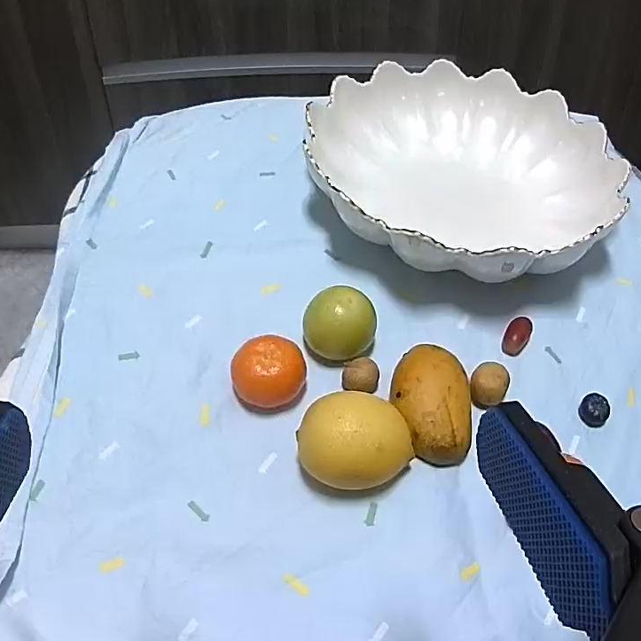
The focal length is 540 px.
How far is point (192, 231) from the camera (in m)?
0.45
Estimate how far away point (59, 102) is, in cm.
89.6
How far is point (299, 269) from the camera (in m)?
0.41
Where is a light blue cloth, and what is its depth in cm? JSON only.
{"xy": [149, 622], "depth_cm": 22.8}
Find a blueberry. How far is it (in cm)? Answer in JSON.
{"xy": [592, 410], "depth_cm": 28.6}
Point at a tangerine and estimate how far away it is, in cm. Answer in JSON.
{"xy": [267, 370], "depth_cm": 31.1}
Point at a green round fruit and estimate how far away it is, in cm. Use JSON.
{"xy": [340, 322], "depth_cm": 33.0}
